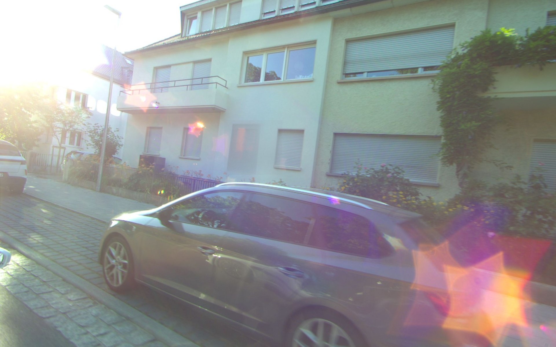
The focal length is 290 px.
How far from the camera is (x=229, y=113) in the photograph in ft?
39.1

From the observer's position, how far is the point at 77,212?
24.4ft

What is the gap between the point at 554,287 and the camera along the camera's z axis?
183 inches

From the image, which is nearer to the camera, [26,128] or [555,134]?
[555,134]

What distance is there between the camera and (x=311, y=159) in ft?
32.3

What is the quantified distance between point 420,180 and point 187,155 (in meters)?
9.99

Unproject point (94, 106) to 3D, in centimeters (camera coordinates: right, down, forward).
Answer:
(-1480, -577, 2290)

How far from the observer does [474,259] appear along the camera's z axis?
5441 millimetres

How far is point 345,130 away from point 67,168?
12827 millimetres

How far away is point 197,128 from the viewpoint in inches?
517

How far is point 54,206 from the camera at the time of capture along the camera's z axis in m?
8.04

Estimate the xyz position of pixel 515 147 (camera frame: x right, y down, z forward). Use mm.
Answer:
(6011, -838, 7266)

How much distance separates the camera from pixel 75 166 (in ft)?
43.7

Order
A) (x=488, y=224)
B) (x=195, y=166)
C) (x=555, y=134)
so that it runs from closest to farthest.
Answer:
(x=488, y=224)
(x=555, y=134)
(x=195, y=166)

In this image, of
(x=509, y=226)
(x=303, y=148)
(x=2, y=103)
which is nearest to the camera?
(x=509, y=226)

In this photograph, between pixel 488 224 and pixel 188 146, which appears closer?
pixel 488 224

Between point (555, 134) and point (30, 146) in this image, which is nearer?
point (555, 134)

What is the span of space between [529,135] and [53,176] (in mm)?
21531

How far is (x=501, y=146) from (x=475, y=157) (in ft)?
2.70

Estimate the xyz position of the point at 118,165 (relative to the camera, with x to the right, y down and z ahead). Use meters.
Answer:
(-7.88, -0.74, 13.97)

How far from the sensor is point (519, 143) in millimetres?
7239

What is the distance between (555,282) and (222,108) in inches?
430

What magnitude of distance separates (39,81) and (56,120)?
18.7ft
